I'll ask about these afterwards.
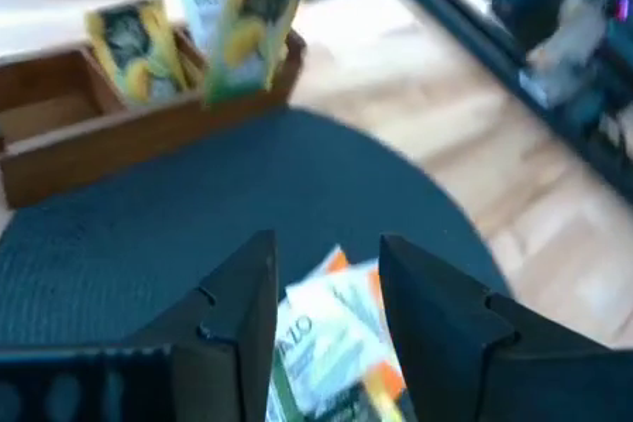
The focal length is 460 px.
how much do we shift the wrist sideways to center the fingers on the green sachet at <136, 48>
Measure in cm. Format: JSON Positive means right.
{"right_cm": -12.4}
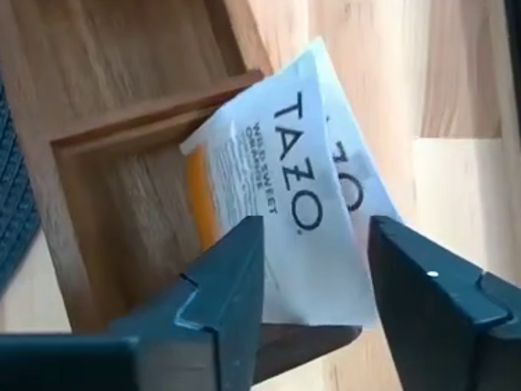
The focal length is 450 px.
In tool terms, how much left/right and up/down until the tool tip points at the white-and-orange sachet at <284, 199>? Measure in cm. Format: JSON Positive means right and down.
{"right_cm": -1.0, "down_cm": -0.7}
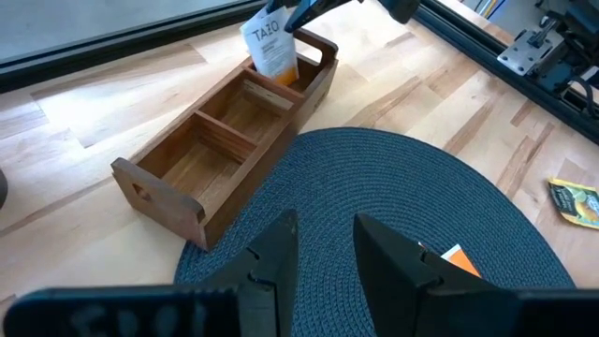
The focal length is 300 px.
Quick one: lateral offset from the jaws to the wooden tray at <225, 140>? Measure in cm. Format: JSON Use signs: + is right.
{"right_cm": -8.0}
